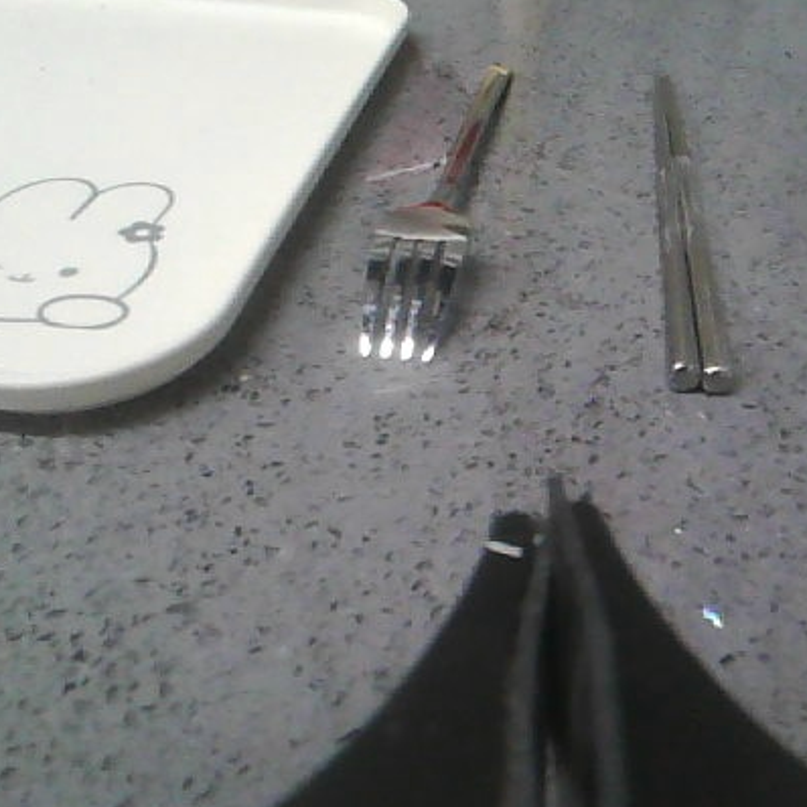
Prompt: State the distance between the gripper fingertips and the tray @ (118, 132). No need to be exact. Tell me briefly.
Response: The fingertips are 0.26 m from the tray.

